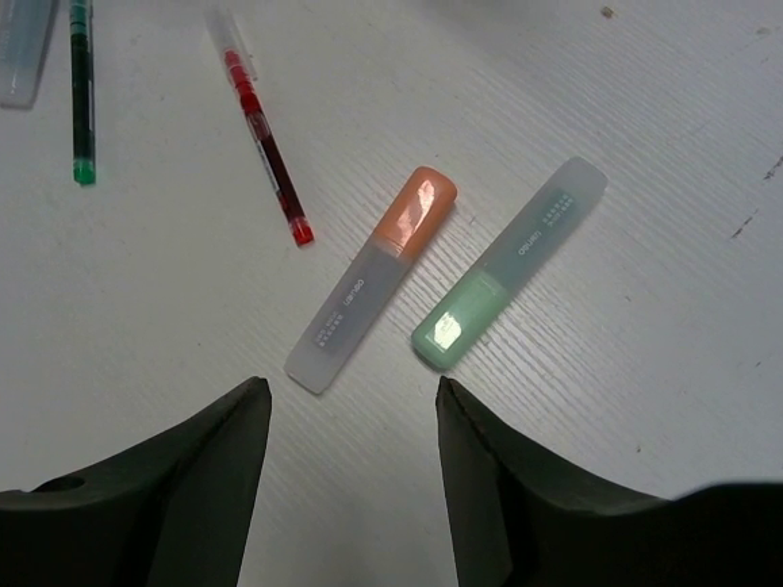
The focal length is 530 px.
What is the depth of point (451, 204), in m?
0.25
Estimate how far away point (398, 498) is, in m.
0.24
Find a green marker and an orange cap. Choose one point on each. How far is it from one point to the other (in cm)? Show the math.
Green marker: at (544, 223), depth: about 24.4 cm
Orange cap: at (421, 206), depth: about 24.6 cm
Difference across the image: about 5.7 cm
Depth difference = 24.6 - 24.4 = 0.2 cm
Distance = sqrt(difference across the image^2 + depth difference^2) = sqrt(5.7^2 + 0.2^2) = 5.7 cm
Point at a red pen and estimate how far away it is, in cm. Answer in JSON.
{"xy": [219, 20], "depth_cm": 29.1}
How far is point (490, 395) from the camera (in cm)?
24.6
